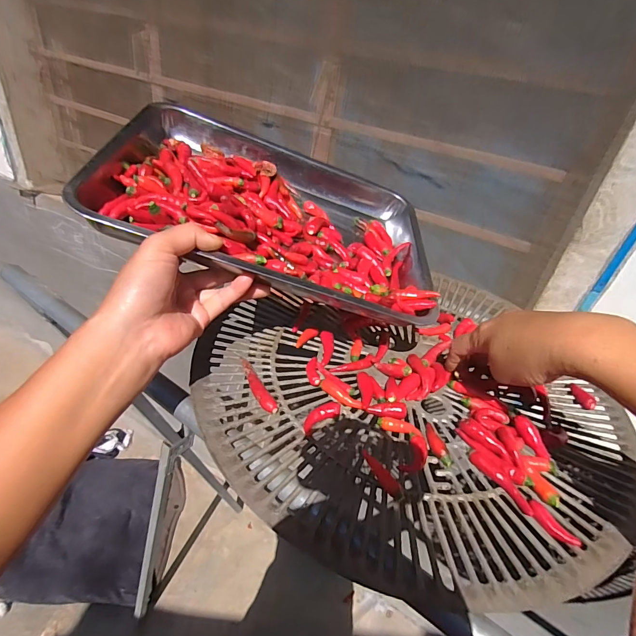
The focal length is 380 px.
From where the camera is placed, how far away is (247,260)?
0.328 metres

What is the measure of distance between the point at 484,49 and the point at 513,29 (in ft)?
0.154

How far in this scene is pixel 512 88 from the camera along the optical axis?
63.7 cm

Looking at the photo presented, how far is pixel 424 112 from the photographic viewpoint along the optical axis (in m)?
0.705

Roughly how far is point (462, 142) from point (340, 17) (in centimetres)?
38.3

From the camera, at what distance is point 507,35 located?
600 mm

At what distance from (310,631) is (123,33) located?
1.862m

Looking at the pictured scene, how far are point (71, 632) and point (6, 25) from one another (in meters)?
1.945

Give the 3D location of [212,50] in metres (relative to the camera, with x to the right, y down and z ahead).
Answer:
(-0.243, -0.610, 0.915)

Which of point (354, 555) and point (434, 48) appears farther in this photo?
point (434, 48)

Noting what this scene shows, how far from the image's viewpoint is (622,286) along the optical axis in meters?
0.635

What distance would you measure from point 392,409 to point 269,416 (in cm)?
11.6

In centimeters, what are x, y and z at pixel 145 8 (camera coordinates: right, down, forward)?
(-44.4, -78.9, 102.8)

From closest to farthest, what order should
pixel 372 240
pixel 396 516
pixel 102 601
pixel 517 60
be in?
pixel 396 516, pixel 372 240, pixel 517 60, pixel 102 601

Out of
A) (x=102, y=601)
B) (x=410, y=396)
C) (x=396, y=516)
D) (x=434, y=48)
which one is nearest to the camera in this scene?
(x=396, y=516)

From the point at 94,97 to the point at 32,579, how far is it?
5.290ft

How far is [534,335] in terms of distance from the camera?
0.277 m

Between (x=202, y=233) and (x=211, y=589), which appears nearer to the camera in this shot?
(x=202, y=233)

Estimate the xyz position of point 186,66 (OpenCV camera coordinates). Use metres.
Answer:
(-0.335, -0.631, 1.004)

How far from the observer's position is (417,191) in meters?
0.970

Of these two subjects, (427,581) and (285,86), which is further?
(285,86)

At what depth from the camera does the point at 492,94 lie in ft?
2.138

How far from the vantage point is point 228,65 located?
912 mm
